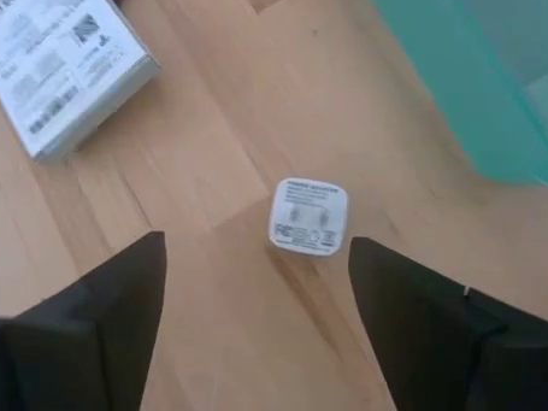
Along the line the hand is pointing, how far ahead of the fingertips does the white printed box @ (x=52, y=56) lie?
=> about 13.4 centimeters
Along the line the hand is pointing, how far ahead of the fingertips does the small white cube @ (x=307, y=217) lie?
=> about 6.3 centimeters
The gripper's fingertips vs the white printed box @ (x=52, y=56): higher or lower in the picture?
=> lower
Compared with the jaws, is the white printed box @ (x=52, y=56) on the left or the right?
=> left
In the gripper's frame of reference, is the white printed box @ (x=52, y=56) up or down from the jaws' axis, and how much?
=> up: 5.1 centimeters
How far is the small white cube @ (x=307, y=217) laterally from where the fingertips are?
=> right: 2.3 centimeters
